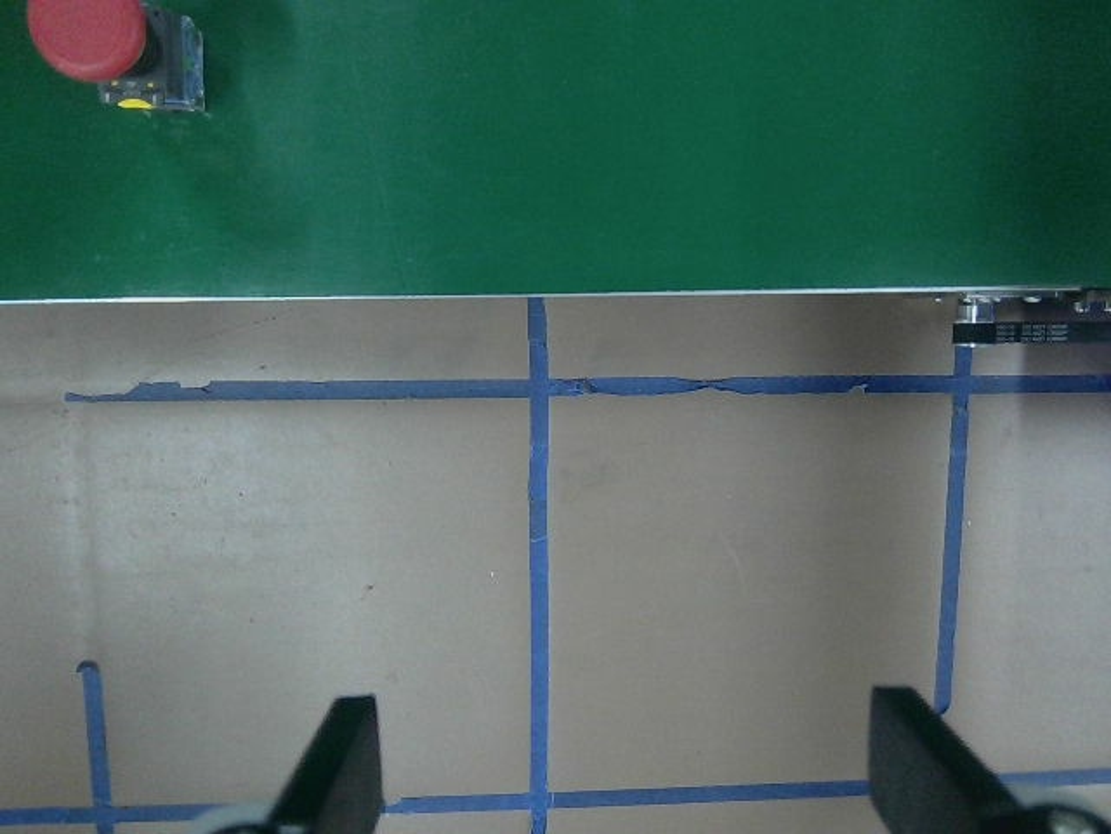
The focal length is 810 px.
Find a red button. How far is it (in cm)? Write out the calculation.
Position in the image: (91, 39)
Opposite edges: (33, 40), (144, 40)
Size in the image = 144 - 33 = 111 px
True size: about 3.7 cm
Depth = focal length * true size / size in the image = 810 * 3.7 / 111 = 27.0 cm
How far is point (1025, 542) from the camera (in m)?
0.463
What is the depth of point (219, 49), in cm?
34.0
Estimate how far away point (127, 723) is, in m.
0.448
